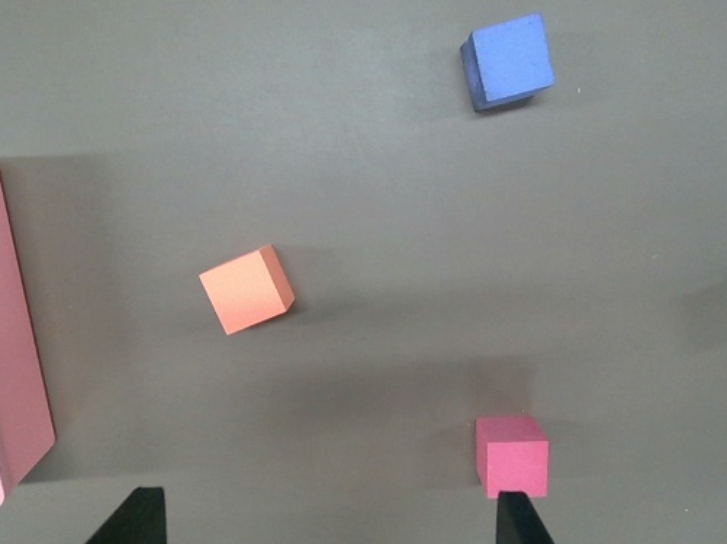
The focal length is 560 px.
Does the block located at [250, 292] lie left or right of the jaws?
Left, as far as I can tell.
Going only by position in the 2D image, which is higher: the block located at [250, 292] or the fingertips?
In the 2D image, the block located at [250, 292] appears higher than the fingertips.
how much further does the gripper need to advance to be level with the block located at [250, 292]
About 33.6 centimetres, forward only.
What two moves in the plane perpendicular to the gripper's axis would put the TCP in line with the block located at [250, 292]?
It's 9.5 centimetres to the left and 3.1 centimetres up.
